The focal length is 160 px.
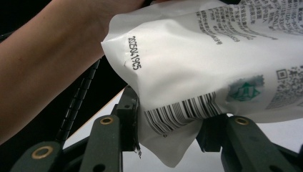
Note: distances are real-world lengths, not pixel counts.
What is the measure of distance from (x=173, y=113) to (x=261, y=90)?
0.127 feet

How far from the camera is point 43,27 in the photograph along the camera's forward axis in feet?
0.454

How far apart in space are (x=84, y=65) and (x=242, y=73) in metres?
0.149

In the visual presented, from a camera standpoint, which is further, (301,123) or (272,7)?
(301,123)

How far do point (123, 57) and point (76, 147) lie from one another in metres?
0.047

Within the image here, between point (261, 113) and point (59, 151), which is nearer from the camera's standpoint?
point (59, 151)

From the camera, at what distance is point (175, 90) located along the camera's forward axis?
7.3 centimetres

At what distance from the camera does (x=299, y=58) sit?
64 mm

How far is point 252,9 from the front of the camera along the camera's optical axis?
7.7 cm

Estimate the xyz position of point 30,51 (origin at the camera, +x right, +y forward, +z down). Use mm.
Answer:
(-111, 142, -31)

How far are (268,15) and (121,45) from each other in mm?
76

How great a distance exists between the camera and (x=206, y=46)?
74mm

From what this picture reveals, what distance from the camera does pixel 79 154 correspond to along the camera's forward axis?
6.7cm

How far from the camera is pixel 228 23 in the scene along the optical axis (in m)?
0.079

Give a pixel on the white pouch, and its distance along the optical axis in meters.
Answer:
[215, 53], 0.071 meters

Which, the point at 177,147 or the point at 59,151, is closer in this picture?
the point at 59,151

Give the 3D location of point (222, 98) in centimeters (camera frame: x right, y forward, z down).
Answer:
(3.1, 6.8, 0.6)

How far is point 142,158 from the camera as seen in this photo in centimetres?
23.7
